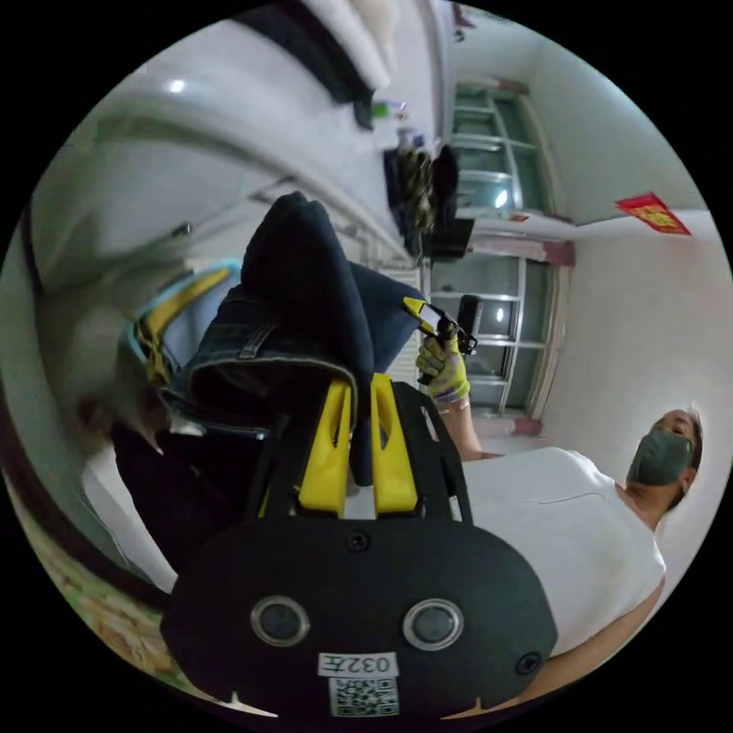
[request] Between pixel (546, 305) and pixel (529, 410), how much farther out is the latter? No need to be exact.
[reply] 0.5 m
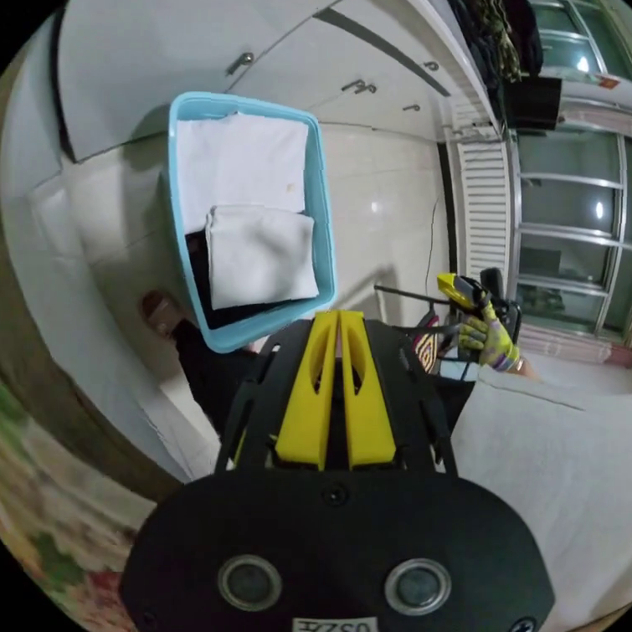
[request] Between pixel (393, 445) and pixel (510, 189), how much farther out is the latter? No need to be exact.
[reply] 1.8 m
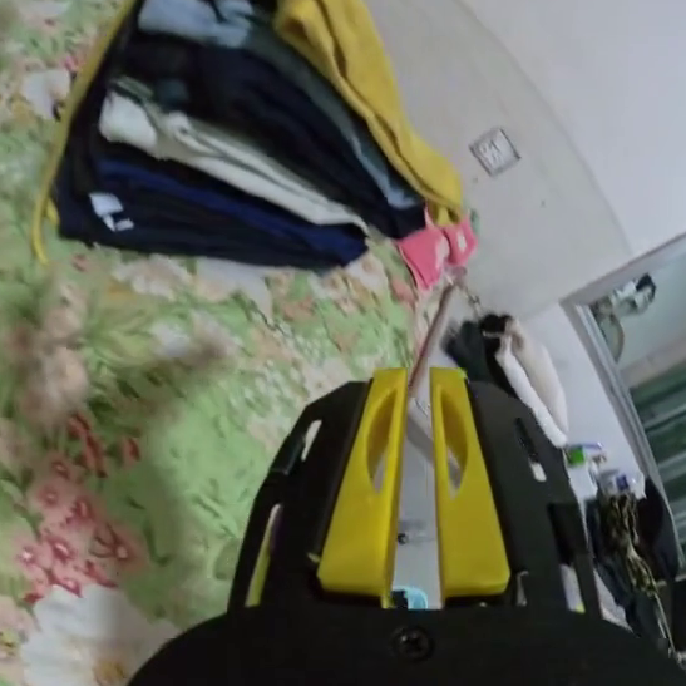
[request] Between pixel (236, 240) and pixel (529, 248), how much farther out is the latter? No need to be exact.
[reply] 0.5 m
